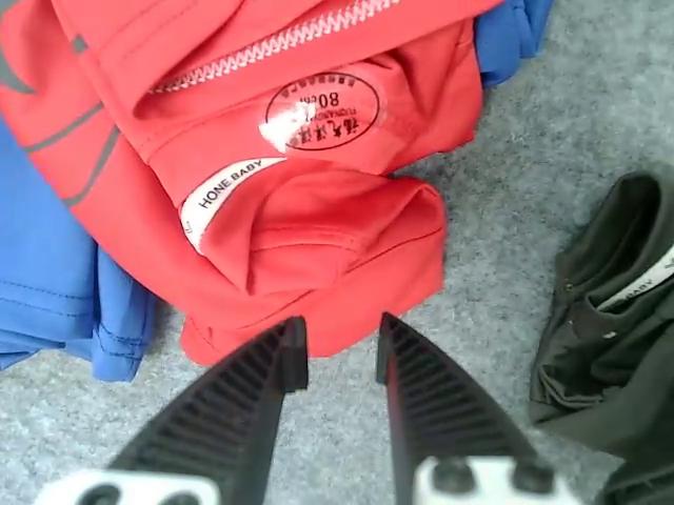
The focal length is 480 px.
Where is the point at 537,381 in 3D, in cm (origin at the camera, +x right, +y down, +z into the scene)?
(8.7, 5.4, 19.9)

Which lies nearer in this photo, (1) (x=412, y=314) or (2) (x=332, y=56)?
(2) (x=332, y=56)

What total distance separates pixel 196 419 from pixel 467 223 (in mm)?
128

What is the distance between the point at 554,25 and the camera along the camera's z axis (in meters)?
0.156

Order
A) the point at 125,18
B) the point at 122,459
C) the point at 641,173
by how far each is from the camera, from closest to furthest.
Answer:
the point at 122,459 → the point at 125,18 → the point at 641,173

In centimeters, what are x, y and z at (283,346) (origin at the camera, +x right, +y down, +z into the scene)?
(-1.1, 2.4, 11.6)

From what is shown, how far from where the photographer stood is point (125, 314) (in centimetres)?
16.8

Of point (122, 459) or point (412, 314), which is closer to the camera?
point (122, 459)

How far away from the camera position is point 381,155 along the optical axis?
135 mm

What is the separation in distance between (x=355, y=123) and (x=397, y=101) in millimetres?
12

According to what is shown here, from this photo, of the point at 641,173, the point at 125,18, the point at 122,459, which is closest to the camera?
the point at 122,459

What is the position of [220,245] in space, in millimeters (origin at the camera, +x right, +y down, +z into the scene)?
(-33, -1, 145)

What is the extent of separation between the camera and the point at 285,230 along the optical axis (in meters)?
0.154

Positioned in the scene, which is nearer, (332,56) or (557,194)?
(332,56)

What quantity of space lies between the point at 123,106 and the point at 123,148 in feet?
0.053

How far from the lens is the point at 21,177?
152 mm

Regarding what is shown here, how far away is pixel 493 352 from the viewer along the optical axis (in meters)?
0.205

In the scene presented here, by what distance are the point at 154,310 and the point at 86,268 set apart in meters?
0.030

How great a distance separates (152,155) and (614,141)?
0.156 m

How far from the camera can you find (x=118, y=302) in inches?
6.55

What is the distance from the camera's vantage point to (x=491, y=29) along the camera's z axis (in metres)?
0.135

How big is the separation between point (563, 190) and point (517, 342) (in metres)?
0.066

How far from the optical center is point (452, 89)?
14.1 cm
